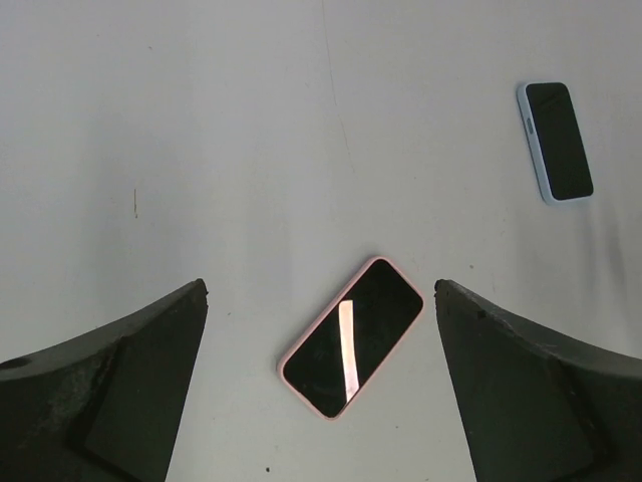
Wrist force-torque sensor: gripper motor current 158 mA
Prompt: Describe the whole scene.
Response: A pale, slightly marked surface holds two phone-like objects with black screens. One has a pink edge and lies near the gripper's dark fingers, while the other has a light blue edge and sits toward the upper right. A bright strip of reflected light shows on the pink-edged one.

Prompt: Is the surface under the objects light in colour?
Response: Yes, it is.

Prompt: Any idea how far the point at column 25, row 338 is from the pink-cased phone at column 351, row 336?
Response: 26.8 cm.

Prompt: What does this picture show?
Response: Two phone-like devices with dark screens lie on a pale surface, with a pair of dark gripper fingers at the bottom of the view.

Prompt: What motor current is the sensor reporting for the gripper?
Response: The reported gripper motor current is 158 mA.

